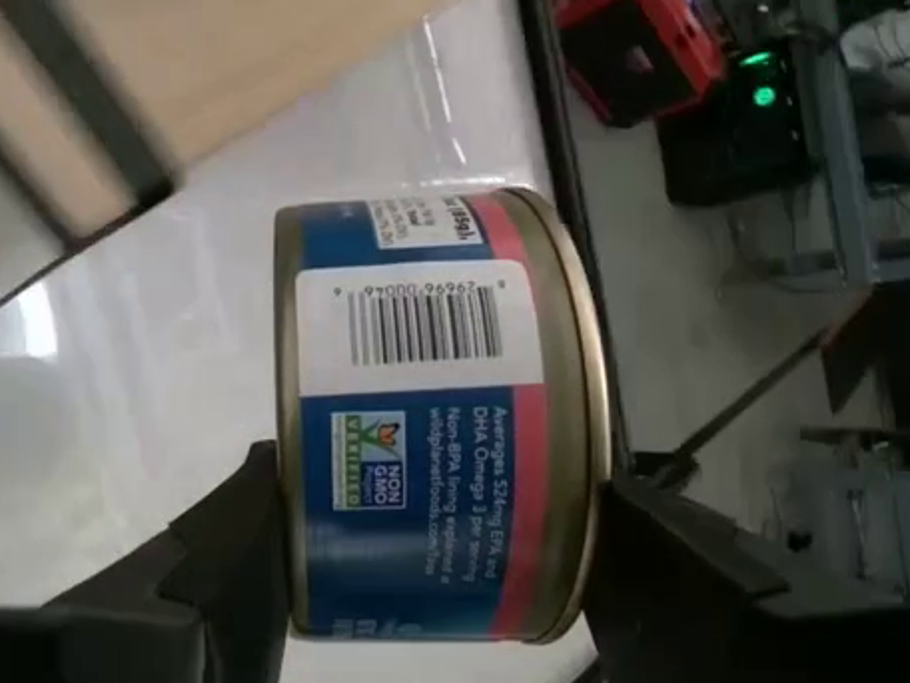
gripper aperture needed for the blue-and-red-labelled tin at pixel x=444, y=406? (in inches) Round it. 2 in
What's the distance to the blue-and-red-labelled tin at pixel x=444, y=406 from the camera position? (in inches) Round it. 3 in
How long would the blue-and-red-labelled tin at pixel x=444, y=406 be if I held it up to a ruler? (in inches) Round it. 3 in
